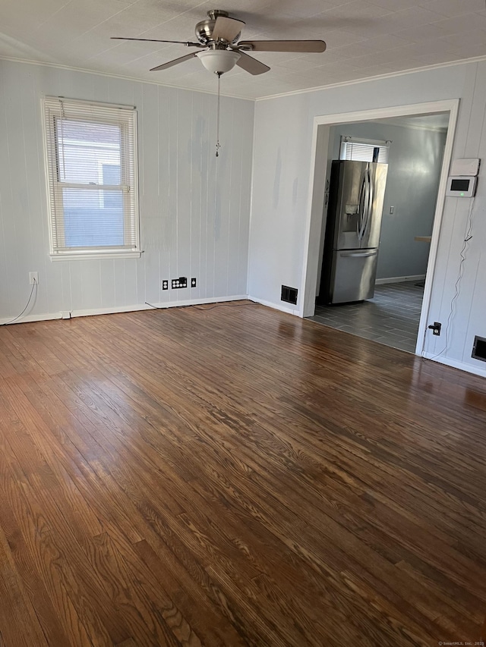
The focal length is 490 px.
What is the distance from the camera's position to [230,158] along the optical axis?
19.6 feet

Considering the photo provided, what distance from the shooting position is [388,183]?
7.74 m

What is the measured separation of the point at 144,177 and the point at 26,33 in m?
1.88

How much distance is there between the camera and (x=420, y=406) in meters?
3.42

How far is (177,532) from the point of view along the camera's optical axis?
2064mm

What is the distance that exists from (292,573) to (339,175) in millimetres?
5149

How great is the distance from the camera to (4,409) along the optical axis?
3.12 metres

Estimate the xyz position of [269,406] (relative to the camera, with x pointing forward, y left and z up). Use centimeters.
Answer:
(332, -18, -57)

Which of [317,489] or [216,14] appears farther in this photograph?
[216,14]

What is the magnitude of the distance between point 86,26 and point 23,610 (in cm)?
360

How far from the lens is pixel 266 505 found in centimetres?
228

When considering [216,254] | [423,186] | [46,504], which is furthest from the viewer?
[423,186]

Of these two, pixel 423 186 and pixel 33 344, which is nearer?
pixel 33 344

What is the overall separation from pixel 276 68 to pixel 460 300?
2.60 meters

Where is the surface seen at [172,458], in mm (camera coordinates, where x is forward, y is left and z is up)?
(2633, 381, -733)

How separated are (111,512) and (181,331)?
2.93 m

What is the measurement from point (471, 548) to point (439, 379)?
205cm

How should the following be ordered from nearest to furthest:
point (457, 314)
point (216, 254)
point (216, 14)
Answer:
point (216, 14)
point (457, 314)
point (216, 254)

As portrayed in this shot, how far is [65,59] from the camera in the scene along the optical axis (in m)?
4.44

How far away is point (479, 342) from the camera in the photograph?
4008 millimetres

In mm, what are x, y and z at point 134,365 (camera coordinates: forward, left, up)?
(3996, 897, -344)

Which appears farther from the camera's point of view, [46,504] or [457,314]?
[457,314]

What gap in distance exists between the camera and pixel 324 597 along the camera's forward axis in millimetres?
1771
